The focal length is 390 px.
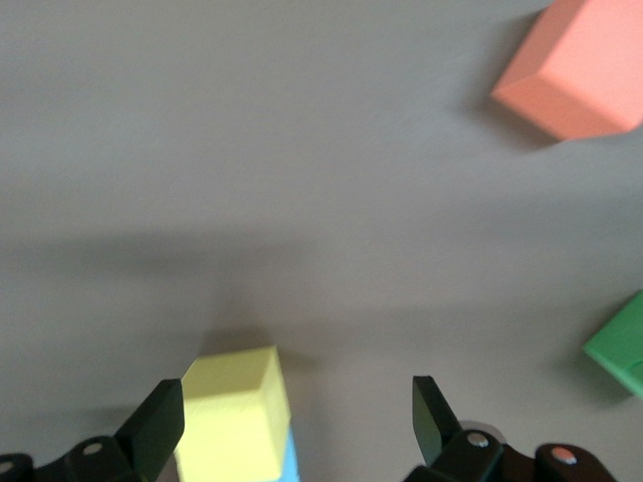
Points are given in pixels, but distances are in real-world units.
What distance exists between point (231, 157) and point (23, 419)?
260 millimetres

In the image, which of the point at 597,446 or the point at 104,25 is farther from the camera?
the point at 597,446

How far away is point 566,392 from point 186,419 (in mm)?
271

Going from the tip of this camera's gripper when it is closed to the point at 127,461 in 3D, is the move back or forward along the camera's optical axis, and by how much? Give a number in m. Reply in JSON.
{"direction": "back", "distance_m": 0.066}

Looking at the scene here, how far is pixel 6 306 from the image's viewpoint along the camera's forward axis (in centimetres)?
28.2

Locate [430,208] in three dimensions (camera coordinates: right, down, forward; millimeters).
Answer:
(74, -24, 268)

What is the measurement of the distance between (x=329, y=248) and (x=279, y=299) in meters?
0.051

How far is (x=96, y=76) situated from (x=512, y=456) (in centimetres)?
30.2

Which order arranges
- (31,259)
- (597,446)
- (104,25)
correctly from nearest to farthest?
1. (104,25)
2. (31,259)
3. (597,446)

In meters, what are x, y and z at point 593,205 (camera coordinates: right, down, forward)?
(0.187, -0.026, 0.268)

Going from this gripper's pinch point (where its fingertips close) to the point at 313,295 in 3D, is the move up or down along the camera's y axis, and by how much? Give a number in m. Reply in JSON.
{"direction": "up", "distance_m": 0.022}

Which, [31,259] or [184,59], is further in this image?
[31,259]

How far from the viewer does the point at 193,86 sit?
0.839 feet

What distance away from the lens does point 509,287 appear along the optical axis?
0.278 m

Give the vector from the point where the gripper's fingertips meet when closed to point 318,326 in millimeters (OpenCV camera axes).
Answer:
(7, 2, 119)

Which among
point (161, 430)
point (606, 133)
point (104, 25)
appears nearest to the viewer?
point (161, 430)

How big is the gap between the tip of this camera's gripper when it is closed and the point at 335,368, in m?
0.131

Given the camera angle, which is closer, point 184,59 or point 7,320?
point 184,59

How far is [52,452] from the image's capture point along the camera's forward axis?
0.302m

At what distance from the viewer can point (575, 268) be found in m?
0.275

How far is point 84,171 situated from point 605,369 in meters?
0.402

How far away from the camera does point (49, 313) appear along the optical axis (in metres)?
0.283

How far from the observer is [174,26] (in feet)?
0.820

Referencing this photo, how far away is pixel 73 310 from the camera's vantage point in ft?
0.927

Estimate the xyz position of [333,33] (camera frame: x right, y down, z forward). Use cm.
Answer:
(0.6, -13.5, 25.0)

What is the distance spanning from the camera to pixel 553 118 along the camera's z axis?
23.8 cm

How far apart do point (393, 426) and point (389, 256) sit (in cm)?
13.3
